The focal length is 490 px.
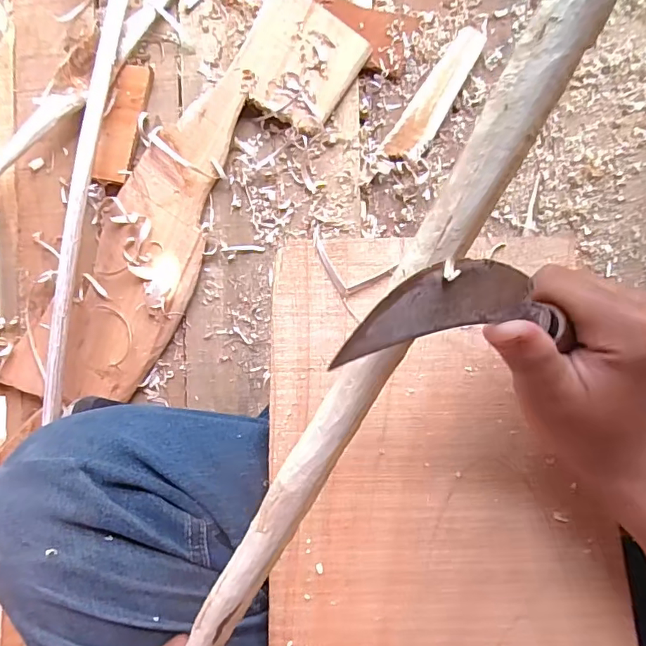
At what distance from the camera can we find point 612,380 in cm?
20.7

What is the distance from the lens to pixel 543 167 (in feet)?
1.587

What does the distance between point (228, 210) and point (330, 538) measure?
0.331 meters

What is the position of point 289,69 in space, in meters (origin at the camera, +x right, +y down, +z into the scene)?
(-0.033, -0.239, 0.468)

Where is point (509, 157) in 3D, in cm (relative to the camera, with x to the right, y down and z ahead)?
(5.5, -4.9, 14.9)

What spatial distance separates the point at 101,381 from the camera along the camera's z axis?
462 mm

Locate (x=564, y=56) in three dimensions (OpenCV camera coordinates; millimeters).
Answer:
(66, -73, 141)

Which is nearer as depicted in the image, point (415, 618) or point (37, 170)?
point (415, 618)

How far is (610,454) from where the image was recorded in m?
0.226

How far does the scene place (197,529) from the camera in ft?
0.853

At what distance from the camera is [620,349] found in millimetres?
203

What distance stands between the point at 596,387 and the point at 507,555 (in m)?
0.125

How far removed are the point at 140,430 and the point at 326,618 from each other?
150mm

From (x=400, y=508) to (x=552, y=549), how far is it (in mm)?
89

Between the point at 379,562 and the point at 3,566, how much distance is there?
0.205m

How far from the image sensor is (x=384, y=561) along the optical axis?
0.885 feet

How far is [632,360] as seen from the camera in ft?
0.667

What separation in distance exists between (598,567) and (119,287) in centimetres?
43.2

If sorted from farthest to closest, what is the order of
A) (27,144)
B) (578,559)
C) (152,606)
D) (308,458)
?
(27,144) > (578,559) > (152,606) > (308,458)

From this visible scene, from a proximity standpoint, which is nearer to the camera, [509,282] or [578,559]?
[509,282]

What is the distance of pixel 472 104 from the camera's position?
49.1 centimetres

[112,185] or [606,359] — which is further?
[112,185]

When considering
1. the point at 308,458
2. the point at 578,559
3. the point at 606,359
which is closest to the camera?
the point at 308,458
